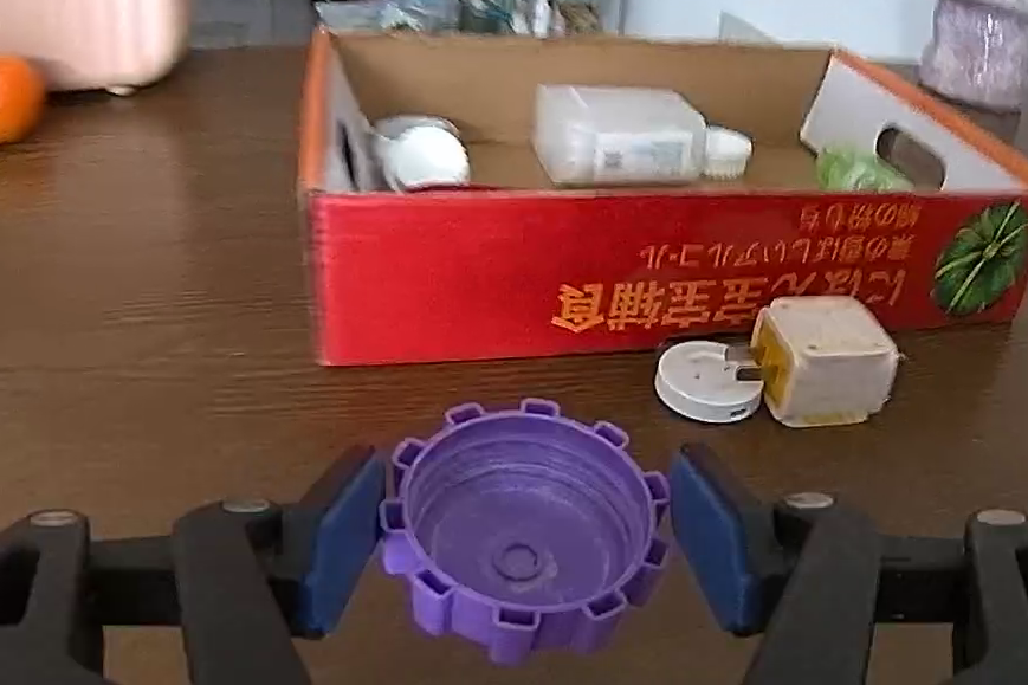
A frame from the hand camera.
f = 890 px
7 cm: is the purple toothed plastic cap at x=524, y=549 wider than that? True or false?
False.
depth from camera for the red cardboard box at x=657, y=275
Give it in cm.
Roughly 32.2 cm.
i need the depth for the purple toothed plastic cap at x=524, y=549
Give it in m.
Roughly 0.149 m.
